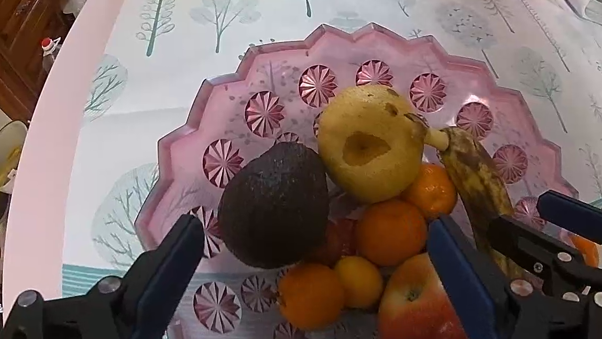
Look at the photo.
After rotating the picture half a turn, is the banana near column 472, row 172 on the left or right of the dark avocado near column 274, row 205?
left
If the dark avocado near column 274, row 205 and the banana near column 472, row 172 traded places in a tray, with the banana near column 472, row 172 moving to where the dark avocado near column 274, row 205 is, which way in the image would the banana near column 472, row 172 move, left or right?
left
